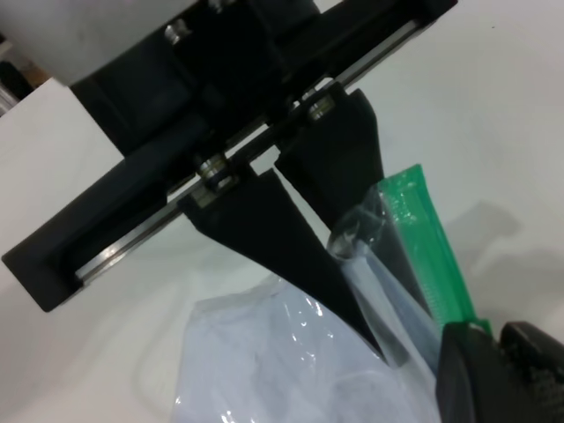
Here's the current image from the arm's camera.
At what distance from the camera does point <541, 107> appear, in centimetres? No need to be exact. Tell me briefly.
The photo places point <541, 107> at a depth of 29 centimeters.
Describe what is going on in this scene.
A black robot gripper with two fingers is over a pale surface, by a crumpled clear plastic item with a bright green strip along one edge. Another dark, mechanical-looking part is at the lower right, touching or close to the end of the green strip.
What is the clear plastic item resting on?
A pale, whitish surface
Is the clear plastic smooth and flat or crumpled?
It is crumpled, with visible creases.
